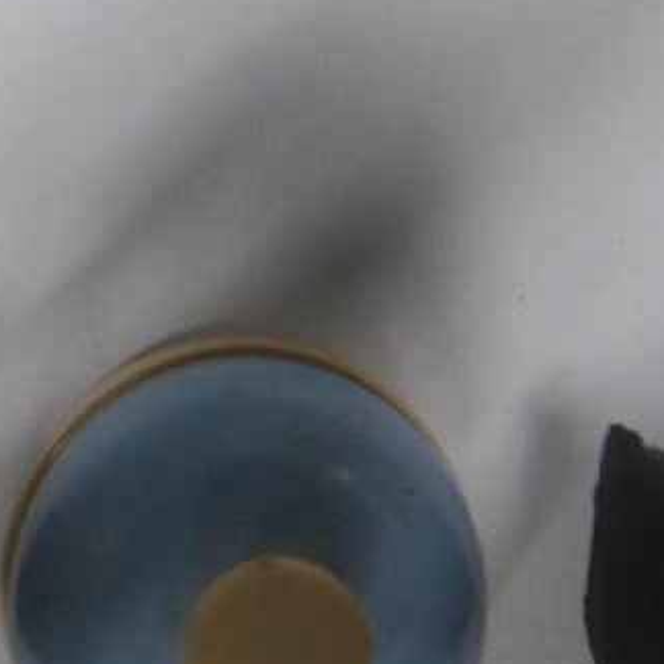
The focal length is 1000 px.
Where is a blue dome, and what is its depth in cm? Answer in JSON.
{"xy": [220, 464], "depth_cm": 11.6}
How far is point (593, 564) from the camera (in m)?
0.11
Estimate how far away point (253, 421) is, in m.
0.12
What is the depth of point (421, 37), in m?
0.15
